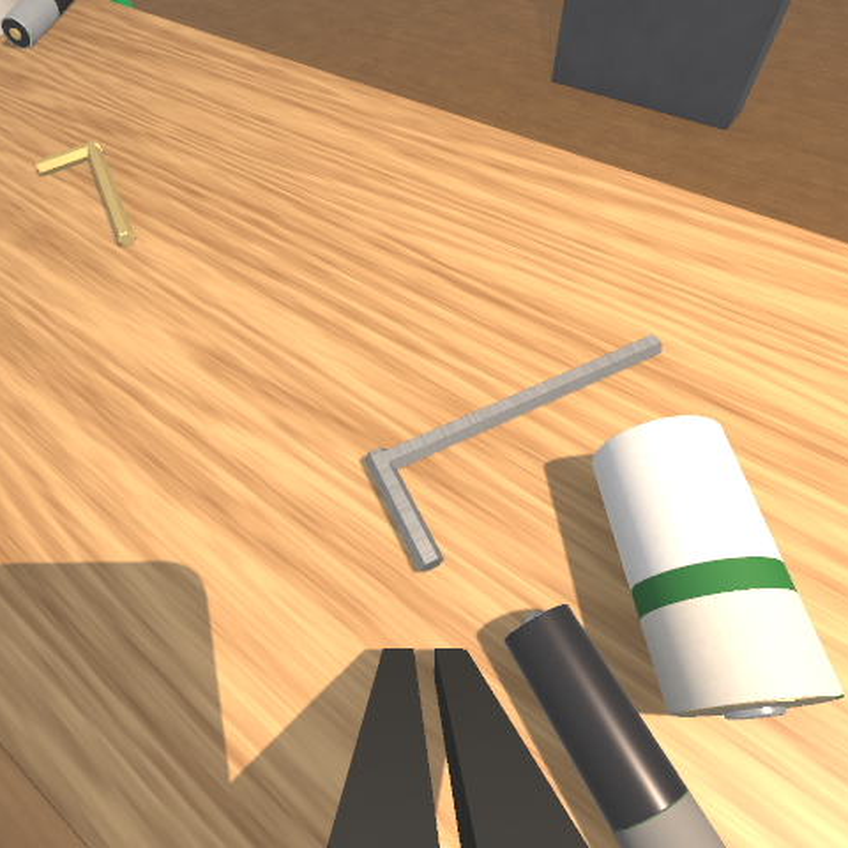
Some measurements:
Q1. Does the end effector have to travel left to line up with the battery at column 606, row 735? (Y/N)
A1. N.

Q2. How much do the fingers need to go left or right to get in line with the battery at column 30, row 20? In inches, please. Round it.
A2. 7 in to the left.

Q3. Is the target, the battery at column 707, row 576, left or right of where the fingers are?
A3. Right.

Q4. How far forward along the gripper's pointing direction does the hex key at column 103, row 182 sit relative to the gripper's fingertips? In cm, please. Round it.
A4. About 11 cm.

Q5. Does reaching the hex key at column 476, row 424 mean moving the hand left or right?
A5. Right.

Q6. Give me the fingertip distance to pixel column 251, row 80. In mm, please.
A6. About 244 mm.

